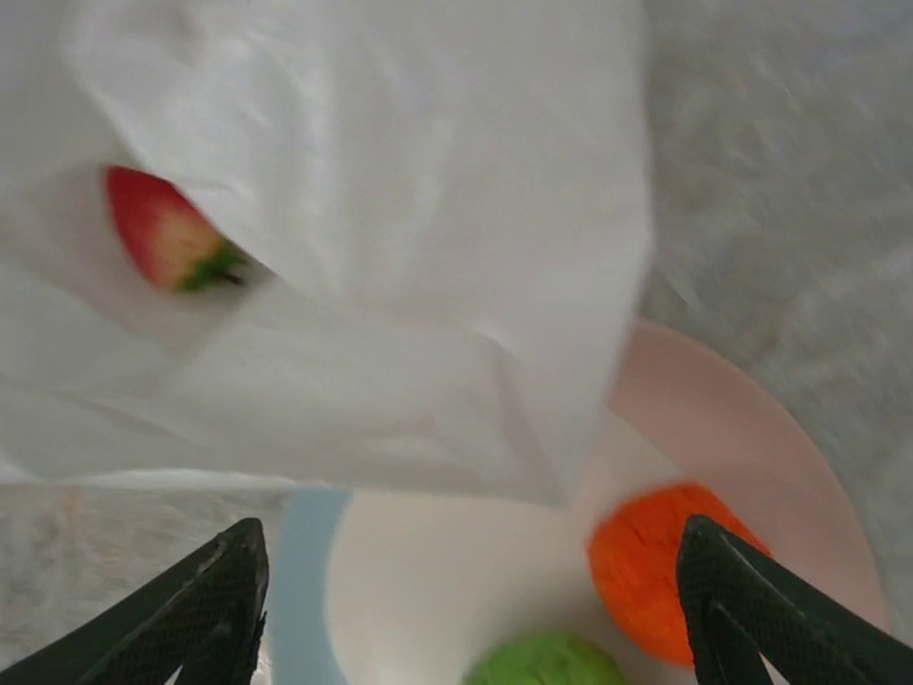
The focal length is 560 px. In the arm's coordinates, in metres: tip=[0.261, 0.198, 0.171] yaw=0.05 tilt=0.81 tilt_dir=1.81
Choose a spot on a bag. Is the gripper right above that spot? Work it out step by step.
Bag: pixel (428, 214)
Spot straight below the gripper: (547, 543)
Error right in the picture ≈ -0.016 m
Error up in the picture ≈ 0.081 m
Picture right, in the arm's axes = (cos(yaw), sin(yaw)) = (cos(0.05), sin(0.05)) = (0.999, 0.050)
Picture up, in the arm's axes = (-sin(yaw), cos(yaw)) = (-0.050, 0.999)
Move = error right * picture right + error up * picture up = -0.016 * (0.999, 0.050) + 0.081 * (-0.050, 0.999) = (-0.020, 0.080) m
New position = tip + move = (0.261, 0.198) + (-0.020, 0.080) = (0.241, 0.278) m
Distance to move = sqrt((-0.020)^2 + 0.080^2) = 0.082 m
Lined up (within 0.02 m)? 0.082 >= 0.02, so no
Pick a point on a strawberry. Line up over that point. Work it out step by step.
Strawberry: pixel (169, 229)
Spot straight below the gripper: (547, 543)
Error right in the picture ≈ -0.170 m
Error up in the picture ≈ 0.144 m
Picture right, in the arm's axes = (cos(yaw), sin(yaw)) = (cos(0.05), sin(0.05)) = (0.999, 0.050)
Picture up, in the arm's axes = (-sin(yaw), cos(yaw)) = (-0.050, 0.999)
Move = error right * picture right + error up * picture up = -0.170 * (0.999, 0.050) + 0.144 * (-0.050, 0.999) = (-0.177, 0.135) m
New position = tip + move = (0.261, 0.198) + (-0.177, 0.135) = (0.084, 0.333) m
Distance to move = sqrt((-0.177)^2 + 0.135^2) = 0.223 m
Lined up to begin with (within 0.02 m)? 0.223 >= 0.02, so no
